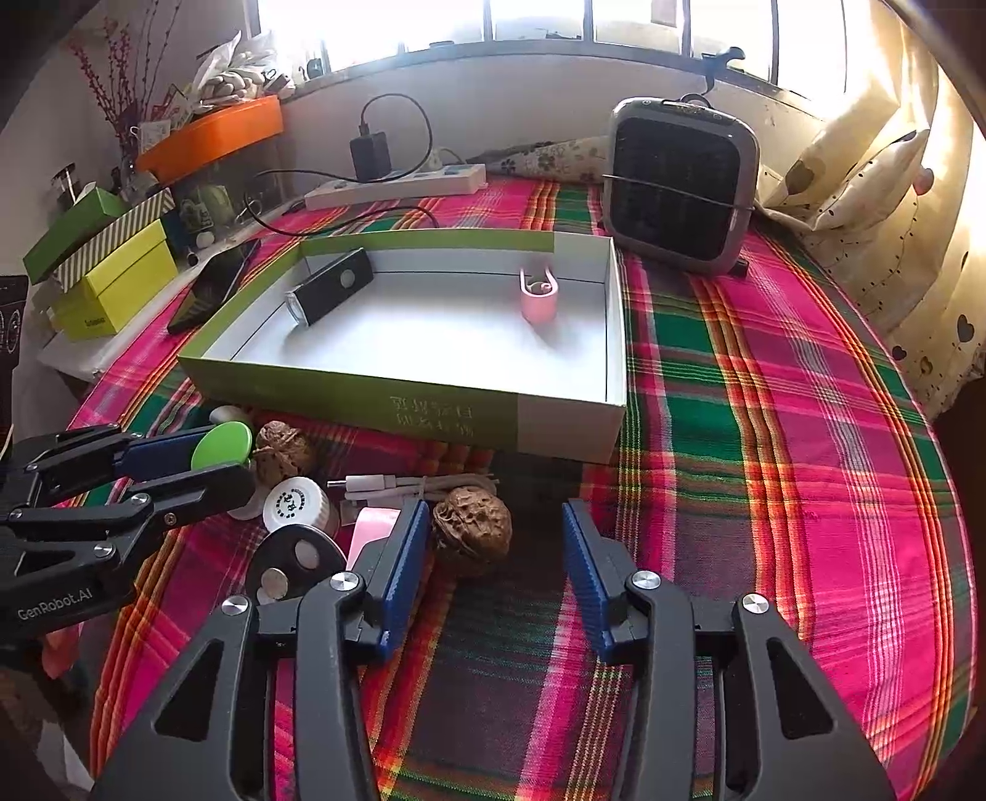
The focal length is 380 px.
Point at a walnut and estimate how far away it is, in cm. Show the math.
Location: (474, 527)
Endpoints: (435, 535), (511, 526)
Size in pixels = sqrt((511 - 435)**2 + (535 - 526)**2) = 77 px
Actual size ~ 2.4 cm
Depth = focal length * actual size / size in pixels = 380 * 2.4 / 77 = 11.8 cm
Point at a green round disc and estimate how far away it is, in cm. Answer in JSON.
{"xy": [227, 443], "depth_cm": 13.0}
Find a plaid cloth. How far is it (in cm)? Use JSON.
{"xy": [778, 466], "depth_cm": 13.9}
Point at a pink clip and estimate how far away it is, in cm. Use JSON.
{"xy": [539, 296], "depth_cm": 20.0}
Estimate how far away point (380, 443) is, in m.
0.163
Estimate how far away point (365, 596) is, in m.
0.074
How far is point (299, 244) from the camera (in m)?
0.258
